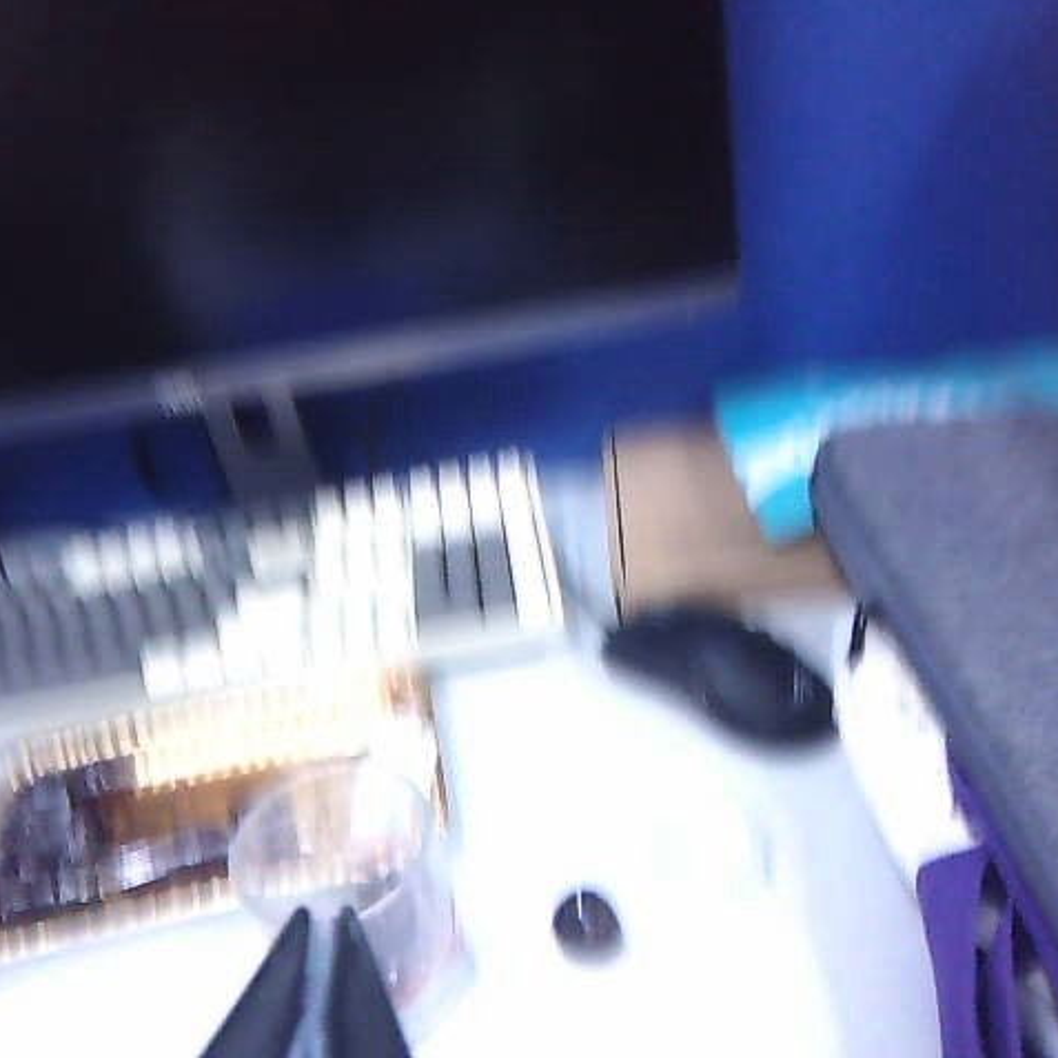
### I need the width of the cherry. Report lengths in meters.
0.029

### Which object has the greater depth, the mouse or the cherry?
mouse

